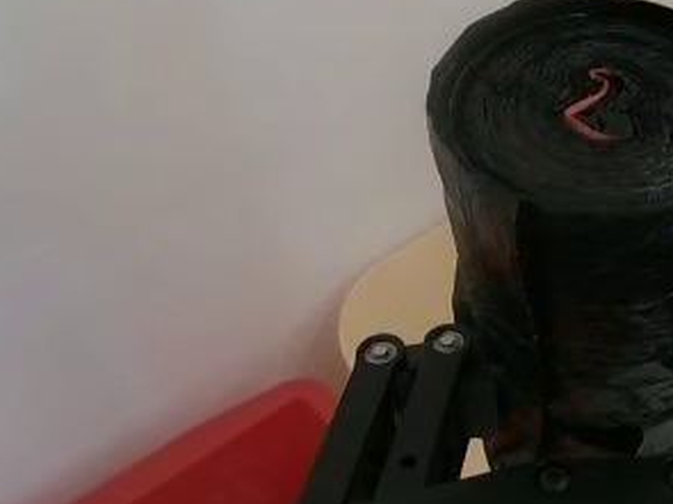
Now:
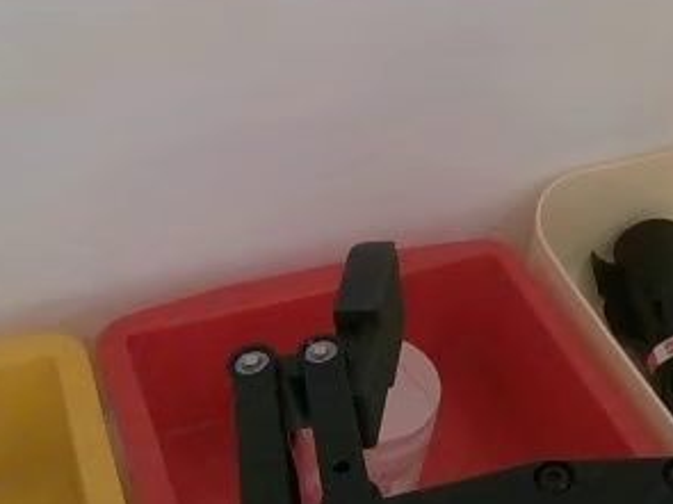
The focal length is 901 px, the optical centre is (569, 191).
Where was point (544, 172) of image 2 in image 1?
[342, 280]
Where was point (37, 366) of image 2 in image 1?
out of view
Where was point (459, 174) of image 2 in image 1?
[238, 323]
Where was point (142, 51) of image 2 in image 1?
out of view
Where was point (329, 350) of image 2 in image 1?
on the gripper
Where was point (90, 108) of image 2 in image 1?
out of view
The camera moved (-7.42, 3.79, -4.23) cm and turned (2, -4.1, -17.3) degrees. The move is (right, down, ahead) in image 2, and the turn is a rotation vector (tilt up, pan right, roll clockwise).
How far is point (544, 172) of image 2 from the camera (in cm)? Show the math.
Same point in image 1: (342, 280)
Lens distortion: small
With the camera's turn undone = (342, 280) rotated by (-2, 4.1, 17.3) degrees = (387, 249)
Shift in x = 387 - 544 = -157 px
Pixels from centre = 387 - 569 = -182 px
Depth = (focal length * move right - pixels from centre * move ahead) / shift = (901 * (-7.42) - (-182) * (-4.23)) / (-157) = (-6685.42 - 769.86) / (-157) = -7455.28 / (-157) = 47.5 cm
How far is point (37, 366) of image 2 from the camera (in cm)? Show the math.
Same point in image 1: out of view, so can't triangulate
Estimated depth ≈ 32.9 cm
